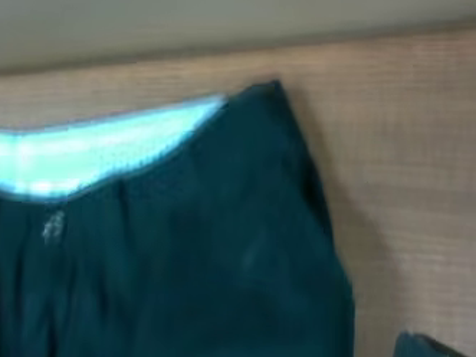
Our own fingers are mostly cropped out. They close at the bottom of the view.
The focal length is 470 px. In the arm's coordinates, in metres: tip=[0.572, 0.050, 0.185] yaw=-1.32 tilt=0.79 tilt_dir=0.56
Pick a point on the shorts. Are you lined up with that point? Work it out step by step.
Shorts: pixel (82, 301)
Going straight down, the gripper lands at: (275, 342)
Error right in the picture ≈ -0.128 m
Error up in the picture ≈ 0.025 m
Picture right, in the arm's axes = (cos(yaw), sin(yaw)) = (cos(-1.32), sin(-1.32)) = (0.248, -0.969)
Picture up, in the arm's axes = (-sin(yaw), cos(yaw)) = (0.969, 0.248)
Move = error right × picture right + error up × picture up = -0.128 × (0.248, -0.969) + 0.025 × (0.969, 0.248) = (-0.008, 0.130) m
Target = tip + move = (0.572, 0.050) + (-0.008, 0.130) = (0.564, 0.180) m
Length of the move = √((-0.008)² + 0.130²) = 0.130 m
Lined up (within 0.02 m)? 0.130 ≥ 0.02, so no
